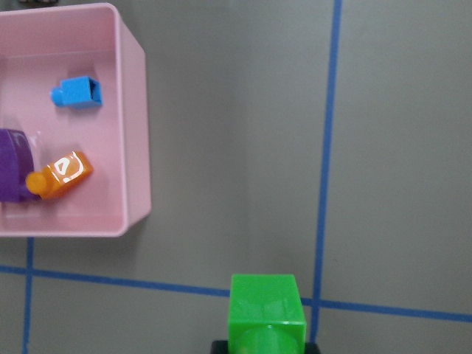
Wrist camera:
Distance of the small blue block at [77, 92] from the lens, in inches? About 17.0in.
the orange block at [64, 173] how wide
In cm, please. Probably around 4.2cm.
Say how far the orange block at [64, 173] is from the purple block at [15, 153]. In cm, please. My estimate is 7.3cm.
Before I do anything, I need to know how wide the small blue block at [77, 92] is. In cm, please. About 3.8cm across.
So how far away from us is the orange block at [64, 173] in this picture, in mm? I'd estimate 439mm.
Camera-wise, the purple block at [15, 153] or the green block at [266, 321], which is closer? The green block, by the look of it.
